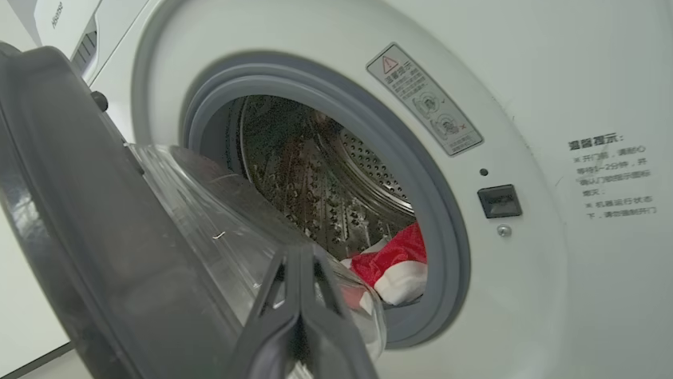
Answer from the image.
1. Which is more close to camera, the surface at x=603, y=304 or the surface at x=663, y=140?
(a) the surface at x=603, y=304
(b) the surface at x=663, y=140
b
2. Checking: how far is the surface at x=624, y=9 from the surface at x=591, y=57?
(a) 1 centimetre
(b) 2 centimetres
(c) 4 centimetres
b
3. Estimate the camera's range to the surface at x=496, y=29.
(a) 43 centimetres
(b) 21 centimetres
b
